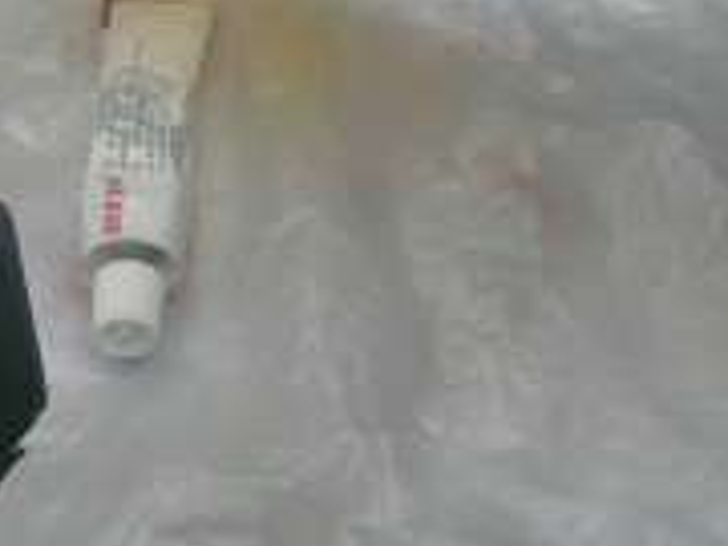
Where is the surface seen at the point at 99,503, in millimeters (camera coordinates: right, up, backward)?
(-50, -44, -171)

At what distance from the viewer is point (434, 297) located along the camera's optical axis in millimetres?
208

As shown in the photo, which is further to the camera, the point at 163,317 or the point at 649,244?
the point at 649,244

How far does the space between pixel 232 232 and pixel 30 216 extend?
0.146ft

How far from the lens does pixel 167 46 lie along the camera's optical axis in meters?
0.239

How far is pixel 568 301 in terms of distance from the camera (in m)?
0.214

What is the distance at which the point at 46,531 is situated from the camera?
0.167 m

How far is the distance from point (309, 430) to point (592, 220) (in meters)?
0.098

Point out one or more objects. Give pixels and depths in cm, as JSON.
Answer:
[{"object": "tube", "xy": [139, 167], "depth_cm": 21.1}]

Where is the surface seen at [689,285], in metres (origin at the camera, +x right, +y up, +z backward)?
(0.085, -0.003, -0.223)

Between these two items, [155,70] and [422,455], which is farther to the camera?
[155,70]

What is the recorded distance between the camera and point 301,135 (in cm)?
22.8

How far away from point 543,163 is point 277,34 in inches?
3.25

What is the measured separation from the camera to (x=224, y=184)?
0.216 m

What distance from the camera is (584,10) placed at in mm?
287

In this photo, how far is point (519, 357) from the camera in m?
0.203

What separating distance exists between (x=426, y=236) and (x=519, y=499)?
0.069 meters

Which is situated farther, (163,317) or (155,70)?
(155,70)
